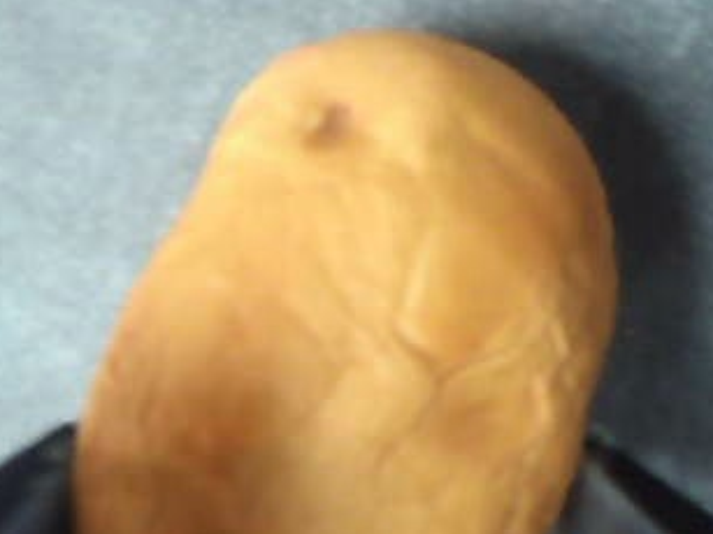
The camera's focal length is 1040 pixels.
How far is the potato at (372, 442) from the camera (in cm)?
10.6
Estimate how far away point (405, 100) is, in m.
0.109
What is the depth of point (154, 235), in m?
0.162
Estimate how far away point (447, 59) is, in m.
0.115
